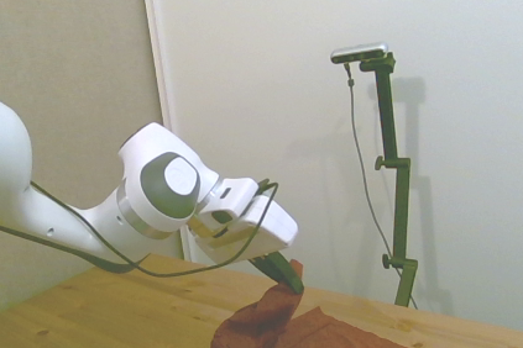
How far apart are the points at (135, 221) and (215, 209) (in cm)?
12.0
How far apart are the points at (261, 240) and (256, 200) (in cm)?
6.0
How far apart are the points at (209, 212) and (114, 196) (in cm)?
13.2
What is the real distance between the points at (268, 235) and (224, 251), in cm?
12.4
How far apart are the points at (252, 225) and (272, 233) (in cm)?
3.5
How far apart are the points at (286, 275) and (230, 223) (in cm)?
13.2
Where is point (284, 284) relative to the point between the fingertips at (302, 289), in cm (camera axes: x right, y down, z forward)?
-2.8, -0.9, -0.5
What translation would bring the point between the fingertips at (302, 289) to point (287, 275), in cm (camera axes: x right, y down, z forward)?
-2.7, -2.5, -2.4
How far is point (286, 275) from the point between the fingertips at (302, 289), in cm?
4.6
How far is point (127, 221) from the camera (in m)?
0.606
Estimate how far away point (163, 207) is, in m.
0.587
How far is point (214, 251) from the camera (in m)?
0.787
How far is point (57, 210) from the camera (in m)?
0.615
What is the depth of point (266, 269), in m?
0.753
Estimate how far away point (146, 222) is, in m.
0.599
